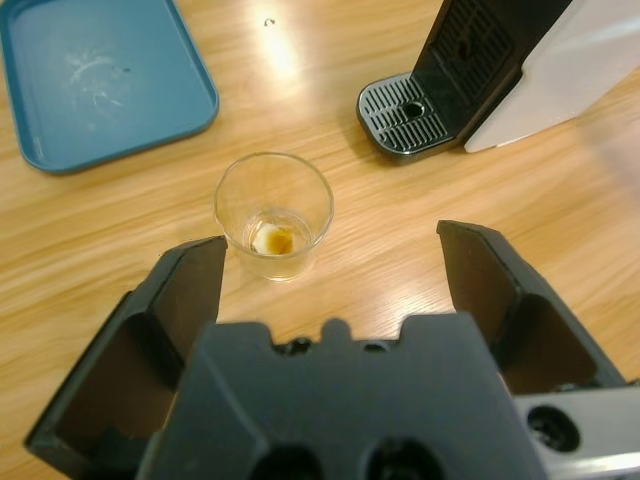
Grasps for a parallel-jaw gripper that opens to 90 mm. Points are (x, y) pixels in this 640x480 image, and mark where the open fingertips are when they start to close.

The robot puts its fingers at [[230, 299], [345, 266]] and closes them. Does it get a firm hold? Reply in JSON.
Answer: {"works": false, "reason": "slips"}

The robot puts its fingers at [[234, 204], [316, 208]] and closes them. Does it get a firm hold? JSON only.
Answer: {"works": false, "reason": "too_narrow"}

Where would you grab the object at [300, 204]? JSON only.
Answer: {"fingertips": [[209, 208], [339, 207]]}

